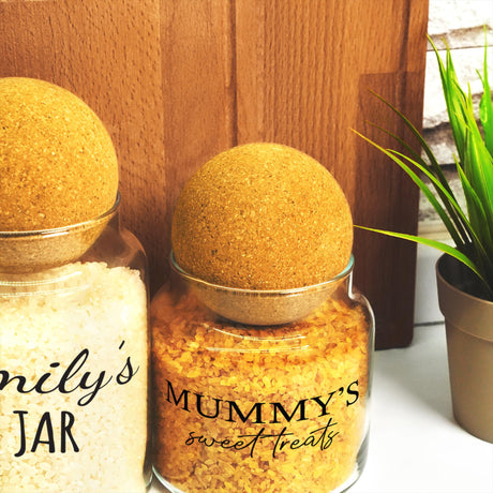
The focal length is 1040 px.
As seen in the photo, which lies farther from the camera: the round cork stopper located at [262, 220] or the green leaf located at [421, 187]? I think the green leaf.
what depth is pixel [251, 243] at Estimated at 474 mm.
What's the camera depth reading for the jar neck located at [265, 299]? Close to 481 mm.
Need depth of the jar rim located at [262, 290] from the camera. The jar rim located at [262, 290] sits about 479 mm away.
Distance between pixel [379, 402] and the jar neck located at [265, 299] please approx 158 mm
